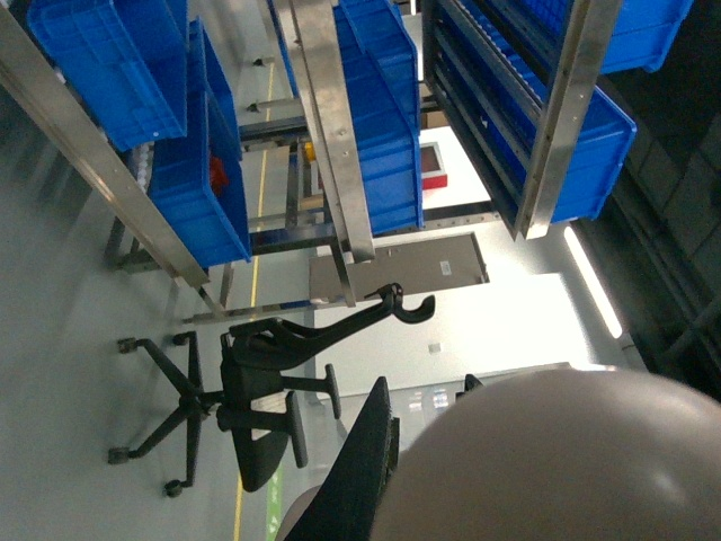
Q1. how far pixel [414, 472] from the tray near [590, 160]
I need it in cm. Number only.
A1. 136.2

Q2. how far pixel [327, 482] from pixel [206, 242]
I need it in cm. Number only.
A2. 147.3

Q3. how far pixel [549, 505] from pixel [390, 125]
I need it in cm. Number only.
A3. 120.9

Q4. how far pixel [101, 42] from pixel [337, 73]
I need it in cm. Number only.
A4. 48.0

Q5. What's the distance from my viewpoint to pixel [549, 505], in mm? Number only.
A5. 55

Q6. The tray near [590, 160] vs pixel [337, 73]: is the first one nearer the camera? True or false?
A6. false

